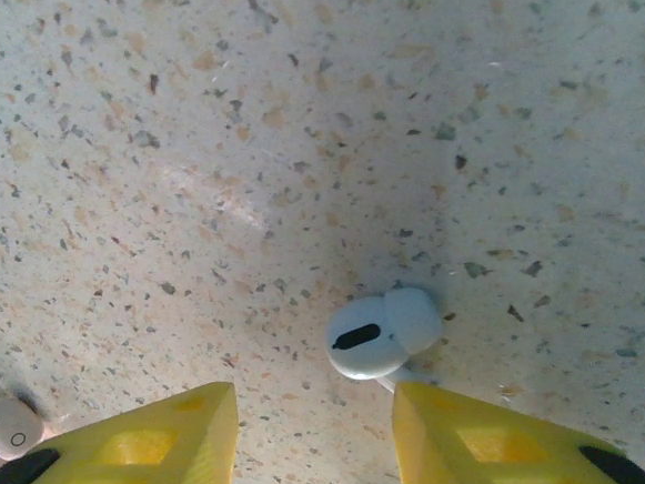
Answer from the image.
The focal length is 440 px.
(1) With left and right reversed by mistake, which of the loose bud near (379, 335) or the pale bud near (7, 423) would be picked as 'the one on the left'?
Solution: the loose bud
(2) Of the loose bud near (379, 335) or the pale bud near (7, 423), which would a left-moving sweep hit last?
Solution: the pale bud
